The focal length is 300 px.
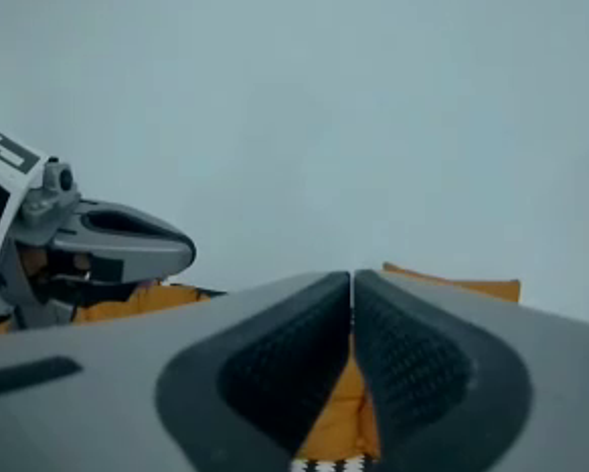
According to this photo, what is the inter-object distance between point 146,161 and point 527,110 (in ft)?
4.092

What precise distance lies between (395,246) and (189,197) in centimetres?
67.0

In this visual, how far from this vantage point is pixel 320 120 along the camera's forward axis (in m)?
0.831

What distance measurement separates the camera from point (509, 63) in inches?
25.19

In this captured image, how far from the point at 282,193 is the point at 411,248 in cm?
41.6

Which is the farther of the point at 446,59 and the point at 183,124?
the point at 183,124

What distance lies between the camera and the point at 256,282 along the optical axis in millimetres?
1037

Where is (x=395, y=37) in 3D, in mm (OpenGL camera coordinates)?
(281, 550, -701)

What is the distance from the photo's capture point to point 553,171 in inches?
27.76

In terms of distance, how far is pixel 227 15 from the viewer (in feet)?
2.639

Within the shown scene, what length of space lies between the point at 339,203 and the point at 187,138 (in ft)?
1.748

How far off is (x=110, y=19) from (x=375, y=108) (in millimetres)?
1089

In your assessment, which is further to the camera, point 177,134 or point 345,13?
point 177,134

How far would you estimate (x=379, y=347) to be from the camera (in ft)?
0.314

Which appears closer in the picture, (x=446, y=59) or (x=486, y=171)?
(x=446, y=59)

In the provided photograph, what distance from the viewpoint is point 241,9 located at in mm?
787

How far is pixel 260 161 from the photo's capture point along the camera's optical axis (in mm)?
914

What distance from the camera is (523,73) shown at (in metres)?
0.638

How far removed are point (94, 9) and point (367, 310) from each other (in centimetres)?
150.0

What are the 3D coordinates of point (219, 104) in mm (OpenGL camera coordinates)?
(-247, 394, -895)

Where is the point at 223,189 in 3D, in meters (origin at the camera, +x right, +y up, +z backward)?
(-0.225, 0.138, -0.972)
